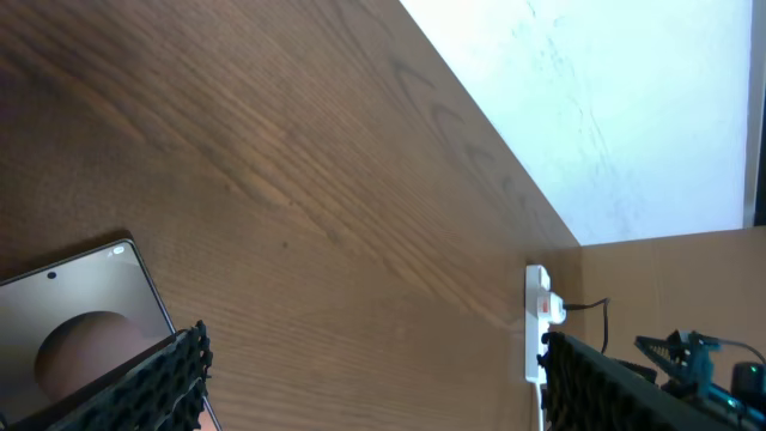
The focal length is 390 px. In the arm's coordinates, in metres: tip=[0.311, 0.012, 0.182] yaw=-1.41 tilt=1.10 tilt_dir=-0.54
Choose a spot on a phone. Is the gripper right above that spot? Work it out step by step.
Phone: at (84, 313)
Going straight down, the gripper lands at: (106, 339)
Error right in the image ~ -0.014 m
Error up in the image ~ 0.013 m
Image right, in the arm's axes = (cos(yaw), sin(yaw)) = (cos(-1.41), sin(-1.41)) = (0.160, -0.987)
Image up, in the arm's axes = (-sin(yaw), cos(yaw)) = (0.987, 0.160)
Move = error right * image right + error up * image up = -0.014 * (0.160, -0.987) + 0.013 * (0.987, 0.160) = (0.011, 0.016) m
Target = tip + move = (0.311, 0.012) + (0.011, 0.016) = (0.322, 0.028) m
Distance to move = sqrt(0.011**2 + 0.016**2) = 0.019 m
Lined up (within 0.02 m)? 0.019 < 0.02, so yes
